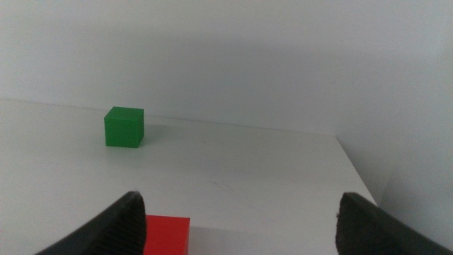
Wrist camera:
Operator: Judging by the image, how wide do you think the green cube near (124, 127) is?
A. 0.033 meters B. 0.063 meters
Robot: B
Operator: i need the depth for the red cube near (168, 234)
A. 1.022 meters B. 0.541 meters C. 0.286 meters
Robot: C
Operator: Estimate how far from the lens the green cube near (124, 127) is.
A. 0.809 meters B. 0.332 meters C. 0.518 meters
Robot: C
